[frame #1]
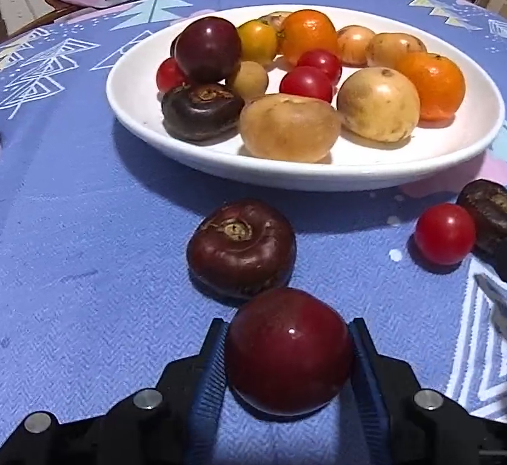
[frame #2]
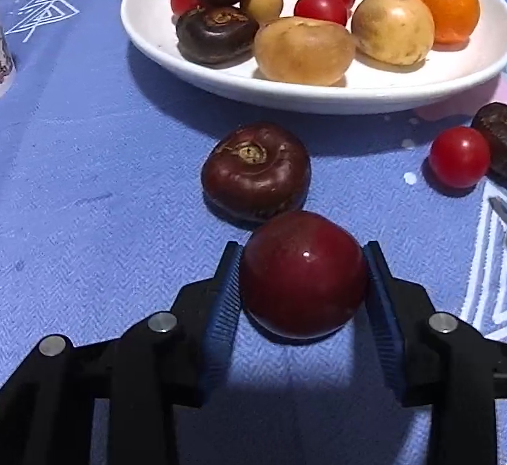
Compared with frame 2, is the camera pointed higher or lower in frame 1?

Higher.

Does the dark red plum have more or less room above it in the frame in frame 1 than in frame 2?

More.

